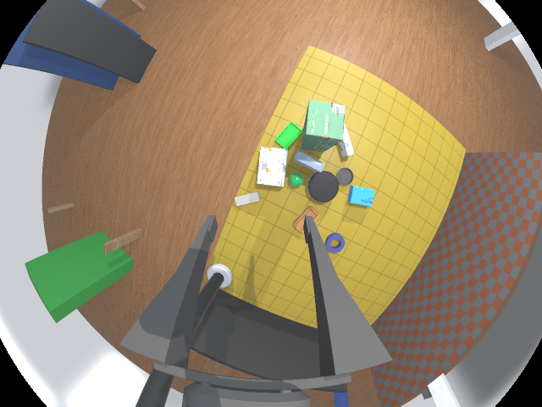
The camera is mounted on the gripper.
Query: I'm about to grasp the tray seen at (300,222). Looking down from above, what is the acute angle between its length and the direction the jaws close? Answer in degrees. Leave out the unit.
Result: 48
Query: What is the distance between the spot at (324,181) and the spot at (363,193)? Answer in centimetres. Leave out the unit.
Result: 12
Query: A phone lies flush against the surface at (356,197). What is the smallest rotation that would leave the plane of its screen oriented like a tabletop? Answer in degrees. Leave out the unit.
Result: 1
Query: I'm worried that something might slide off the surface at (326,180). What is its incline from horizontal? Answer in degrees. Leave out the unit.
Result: 0
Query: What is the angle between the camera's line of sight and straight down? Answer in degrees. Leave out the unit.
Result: 12
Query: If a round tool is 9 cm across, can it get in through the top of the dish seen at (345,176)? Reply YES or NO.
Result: NO
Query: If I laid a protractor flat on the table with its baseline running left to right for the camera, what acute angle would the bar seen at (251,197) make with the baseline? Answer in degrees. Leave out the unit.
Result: 15
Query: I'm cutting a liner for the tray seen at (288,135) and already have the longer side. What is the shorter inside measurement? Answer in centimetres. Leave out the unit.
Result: 4
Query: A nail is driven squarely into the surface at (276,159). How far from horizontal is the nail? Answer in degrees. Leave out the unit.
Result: 90
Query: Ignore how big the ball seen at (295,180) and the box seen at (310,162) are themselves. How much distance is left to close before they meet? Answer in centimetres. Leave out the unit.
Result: 2
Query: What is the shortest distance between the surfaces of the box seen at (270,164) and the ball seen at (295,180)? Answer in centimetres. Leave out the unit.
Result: 1
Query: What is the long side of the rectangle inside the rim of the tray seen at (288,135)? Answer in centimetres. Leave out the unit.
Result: 6
